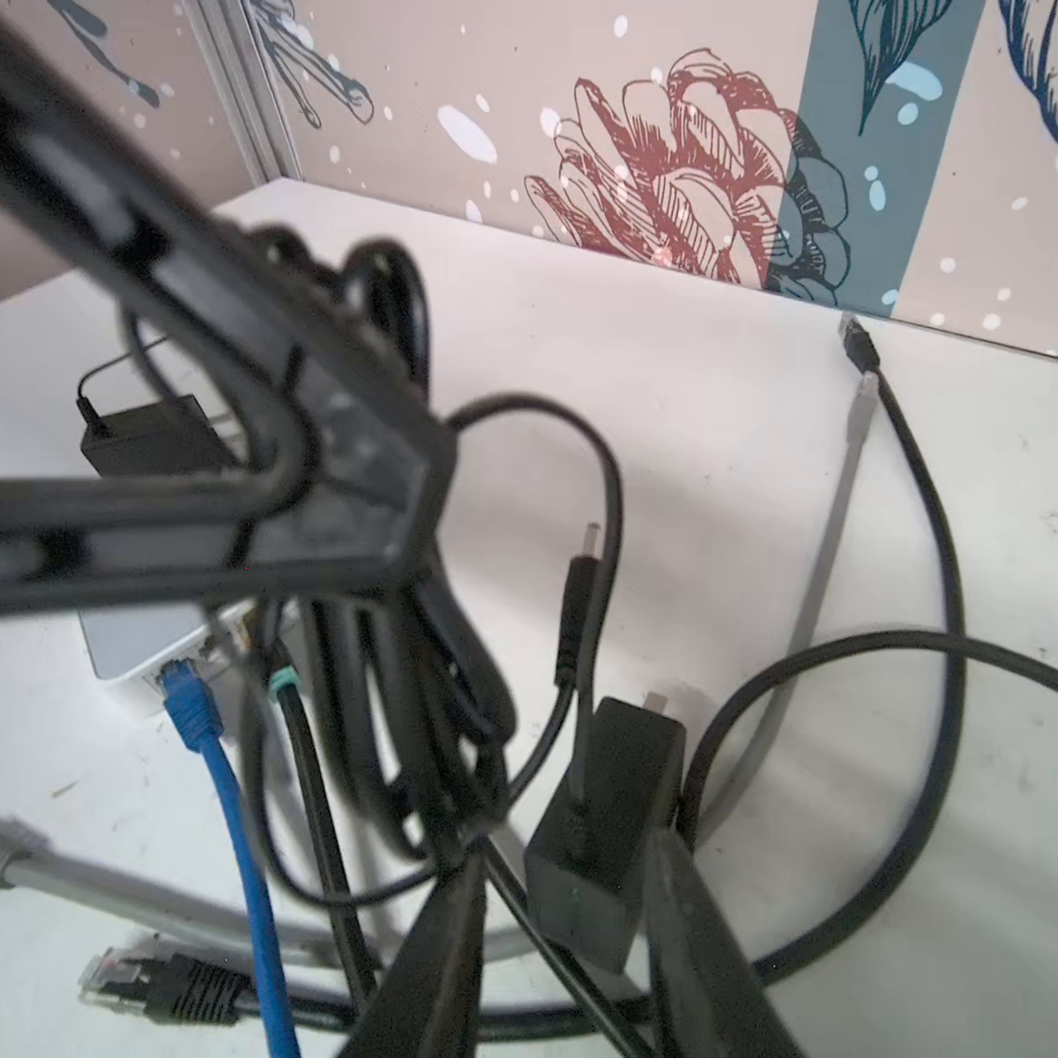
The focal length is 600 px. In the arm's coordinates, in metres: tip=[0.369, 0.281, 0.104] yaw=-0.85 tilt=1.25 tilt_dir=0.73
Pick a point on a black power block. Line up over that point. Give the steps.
Black power block: pixel (599, 825)
Where the gripper would land: (574, 968)
Gap right in the picture ≈ 0.007 m
Gap up in the picture ≈ 0.020 m
Picture right, in the arm's axes = (cos(yaw), sin(yaw)) = (cos(-0.85), sin(-0.85)) = (0.660, -0.751)
Picture up, in the arm's axes = (-sin(yaw), cos(yaw)) = (0.751, 0.660)
Move = gap right × picture right + gap up × picture up = 0.007 × (0.660, -0.751) + 0.020 × (0.751, 0.660) = (0.020, 0.008) m
Target = tip + move = (0.369, 0.281) + (0.020, 0.008) = (0.389, 0.289) m
Distance to move = √(0.020² + 0.008²) = 0.022 m
Lined up before moving (within 0.02 m)? 0.022 ≥ 0.02, so no
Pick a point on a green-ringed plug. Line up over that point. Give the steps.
Green-ringed plug: pixel (282, 688)
Where the gripper would land: (574, 968)
Gap right in the picture ≈ -0.103 m
Gap up in the picture ≈ 0.078 m
Picture right, in the arm's axes = (cos(yaw), sin(yaw)) = (cos(-0.85), sin(-0.85)) = (0.660, -0.751)
Picture up, in the arm's axes = (-sin(yaw), cos(yaw)) = (0.751, 0.660)
Move = gap right × picture right + gap up × picture up = -0.103 × (0.660, -0.751) + 0.078 × (0.751, 0.660) = (-0.009, 0.129) m
Target = tip + move = (0.369, 0.281) + (-0.009, 0.129) = (0.360, 0.410) m
Distance to move = √((-0.009)² + 0.129²) = 0.129 m
Lined up before moving (within 0.02 m)? 0.129 ≥ 0.02, so no
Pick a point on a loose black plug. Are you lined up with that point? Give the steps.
Loose black plug: pixel (155, 989)
Where the gripper would land: (574, 968)
Gap right in the picture ≈ -0.115 m
Gap up in the picture ≈ -0.002 m
Picture right, in the arm's axes = (cos(yaw), sin(yaw)) = (cos(-0.85), sin(-0.85)) = (0.660, -0.751)
Picture up, in the arm's axes = (-sin(yaw), cos(yaw)) = (0.751, 0.660)
Move = gap right × picture right + gap up × picture up = -0.115 × (0.660, -0.751) + (-0.002) × (0.751, 0.660) = (-0.077, 0.085) m
Target = tip + move = (0.369, 0.281) + (-0.077, 0.085) = (0.292, 0.366) m
Distance to move = √((-0.077)² + 0.085²) = 0.115 m
Lined up (within 0.02 m)? 0.115 ≥ 0.02, so no
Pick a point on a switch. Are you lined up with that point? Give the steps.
Switch: pixel (127, 654)
Where the gripper would land: (574, 968)
Gap right in the picture ≈ -0.160 m
Gap up in the picture ≈ 0.089 m
Picture right, in the arm's axes = (cos(yaw), sin(yaw)) = (cos(-0.85), sin(-0.85)) = (0.660, -0.751)
Picture up, in the arm's axes = (-sin(yaw), cos(yaw)) = (0.751, 0.660)
Move = gap right × picture right + gap up × picture up = -0.160 × (0.660, -0.751) + 0.089 × (0.751, 0.660) = (-0.039, 0.179) m
Target = tip + move = (0.369, 0.281) + (-0.039, 0.179) = (0.330, 0.460) m
Distance to move = √((-0.039)² + 0.179²) = 0.183 m
Lined up (within 0.02 m)? 0.183 ≥ 0.02, so no
